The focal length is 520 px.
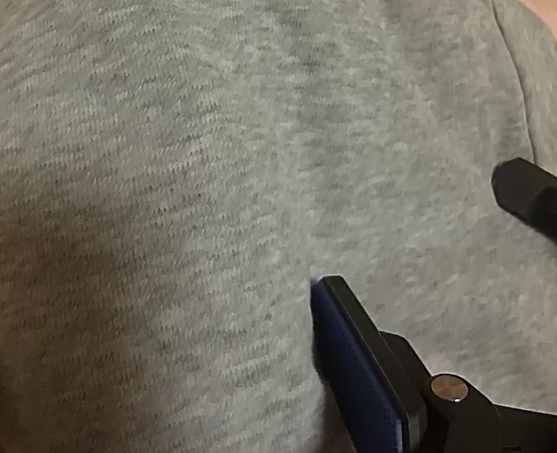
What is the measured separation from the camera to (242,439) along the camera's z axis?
3.42 inches

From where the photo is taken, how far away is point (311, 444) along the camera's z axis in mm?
96

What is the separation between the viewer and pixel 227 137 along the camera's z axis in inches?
3.82

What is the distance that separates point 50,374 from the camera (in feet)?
0.27

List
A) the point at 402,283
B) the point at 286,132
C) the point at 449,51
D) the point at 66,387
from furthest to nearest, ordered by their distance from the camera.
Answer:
the point at 449,51
the point at 402,283
the point at 286,132
the point at 66,387

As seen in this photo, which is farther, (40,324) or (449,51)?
(449,51)

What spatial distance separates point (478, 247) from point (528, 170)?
0.133ft

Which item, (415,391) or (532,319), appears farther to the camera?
(532,319)

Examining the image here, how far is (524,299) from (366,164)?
0.07 metres

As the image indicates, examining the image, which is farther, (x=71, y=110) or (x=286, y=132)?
(x=286, y=132)

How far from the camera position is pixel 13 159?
0.291 ft

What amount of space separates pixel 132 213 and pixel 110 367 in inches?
1.05

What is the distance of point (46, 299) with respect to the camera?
8.3cm

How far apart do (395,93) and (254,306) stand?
77 millimetres

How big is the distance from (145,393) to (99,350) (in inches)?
0.42

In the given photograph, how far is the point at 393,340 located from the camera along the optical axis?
98 mm

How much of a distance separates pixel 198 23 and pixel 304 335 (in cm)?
6.6

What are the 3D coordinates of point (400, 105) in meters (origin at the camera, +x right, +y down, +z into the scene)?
(0.035, -0.032, 0.140)

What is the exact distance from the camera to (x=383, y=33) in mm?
145

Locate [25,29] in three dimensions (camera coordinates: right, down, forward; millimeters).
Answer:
(-52, -40, 93)

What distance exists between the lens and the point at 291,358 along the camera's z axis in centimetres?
9.6

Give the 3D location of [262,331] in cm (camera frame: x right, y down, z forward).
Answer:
(-0.2, 1.9, 9.3)

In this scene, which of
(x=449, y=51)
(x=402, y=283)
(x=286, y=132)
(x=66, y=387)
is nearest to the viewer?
(x=66, y=387)
